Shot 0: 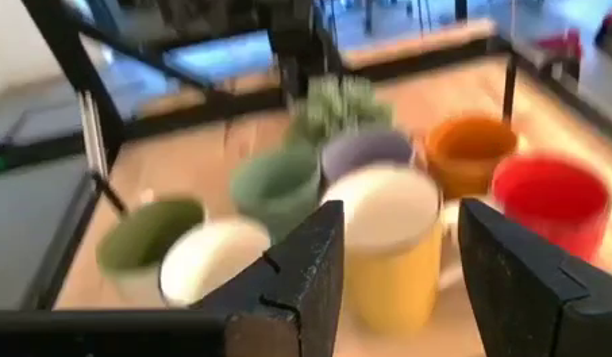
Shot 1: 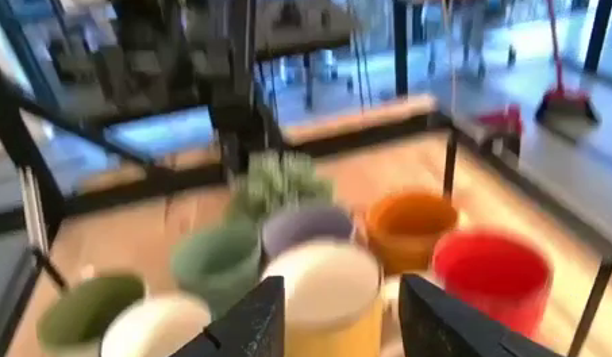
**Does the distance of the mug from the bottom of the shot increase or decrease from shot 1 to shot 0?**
increase

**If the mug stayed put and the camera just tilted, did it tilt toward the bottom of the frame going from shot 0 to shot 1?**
no

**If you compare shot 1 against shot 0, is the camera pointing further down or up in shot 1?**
up

